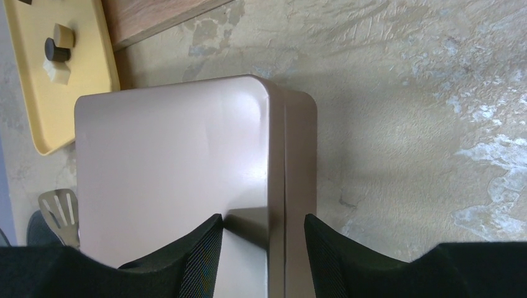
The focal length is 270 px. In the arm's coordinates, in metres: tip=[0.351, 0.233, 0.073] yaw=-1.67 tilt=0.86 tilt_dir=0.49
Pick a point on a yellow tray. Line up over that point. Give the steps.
Yellow tray: at (50, 97)
Going straight down, the gripper lands at: (263, 218)
Gap right in the image: about -0.367 m
Gap up in the image: about 0.100 m
Image right, in the arm's axes = (cos(yaw), sin(yaw)) = (cos(-1.67), sin(-1.67)) = (-0.099, -0.995)
Image up, in the arm's axes = (-sin(yaw), cos(yaw)) = (0.995, -0.099)
Move = gap right * image right + gap up * image up = -0.367 * (-0.099, -0.995) + 0.100 * (0.995, -0.099) = (0.136, 0.355) m
Goal = tip + move = (0.351, 0.233) + (0.136, 0.355) = (0.487, 0.588) m
Length of the move = sqrt(0.136^2 + 0.355^2) = 0.380 m
Lined up already (within 0.02 m)? 0.380 >= 0.02, so no
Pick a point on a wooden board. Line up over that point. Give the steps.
Wooden board: at (138, 18)
Going straight down, the gripper lands at: (263, 218)
Gap right in the image: about -0.168 m
Gap up in the image: about 0.160 m
Image right, in the arm's axes = (cos(yaw), sin(yaw)) = (cos(-1.67), sin(-1.67)) = (-0.099, -0.995)
Image up, in the arm's axes = (-sin(yaw), cos(yaw)) = (0.995, -0.099)
Move = gap right * image right + gap up * image up = -0.168 * (-0.099, -0.995) + 0.160 * (0.995, -0.099) = (0.176, 0.151) m
Goal = tip + move = (0.351, 0.233) + (0.176, 0.151) = (0.527, 0.384) m
Length of the move = sqrt(0.176^2 + 0.151^2) = 0.232 m
Lined up already (within 0.02 m)? 0.232 >= 0.02, so no
